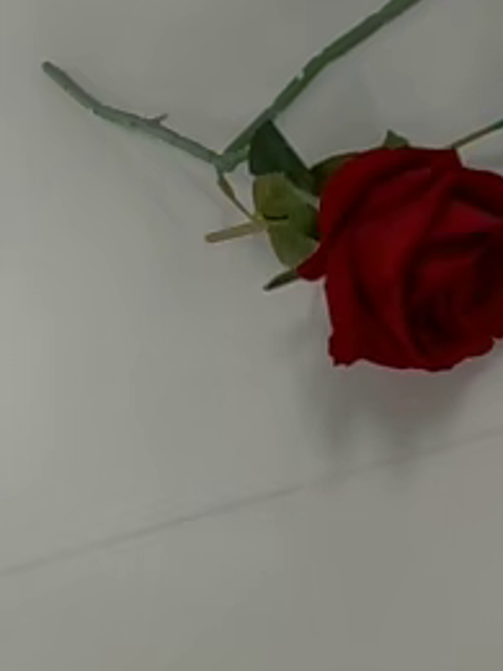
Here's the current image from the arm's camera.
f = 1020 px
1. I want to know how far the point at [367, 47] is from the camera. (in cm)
Around 44.6 cm.
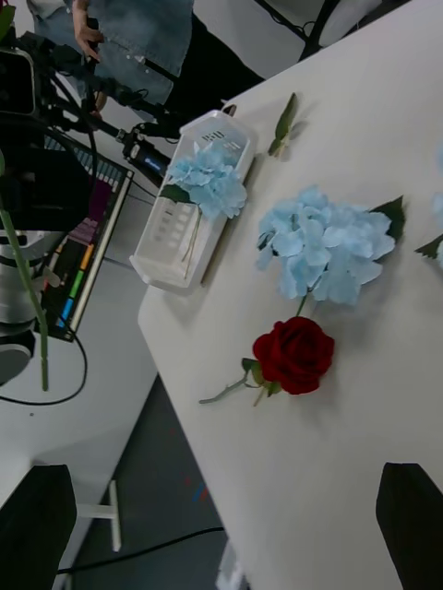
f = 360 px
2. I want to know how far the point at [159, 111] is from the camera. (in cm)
Around 115.6 cm.
